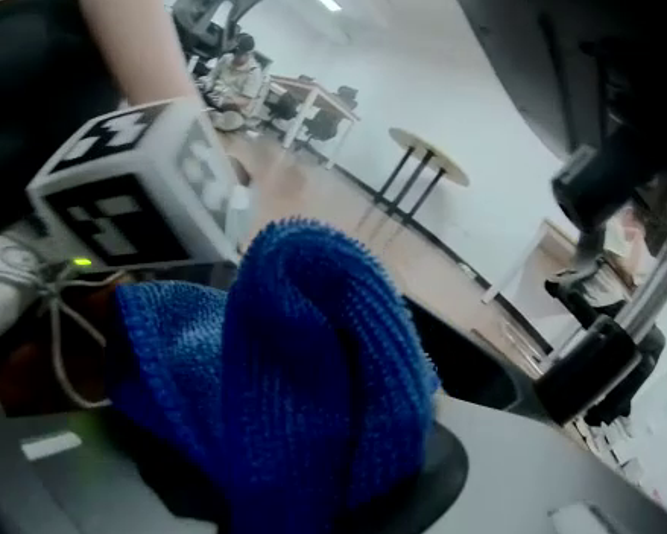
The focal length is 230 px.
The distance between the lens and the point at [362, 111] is 274 cm.
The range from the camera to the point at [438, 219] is 242 cm.
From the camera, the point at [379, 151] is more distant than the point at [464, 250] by 37 cm.
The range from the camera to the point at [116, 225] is 7 cm.
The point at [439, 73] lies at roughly 224 cm from the camera.
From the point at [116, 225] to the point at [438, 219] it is 271 cm.
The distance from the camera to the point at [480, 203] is 221 cm.
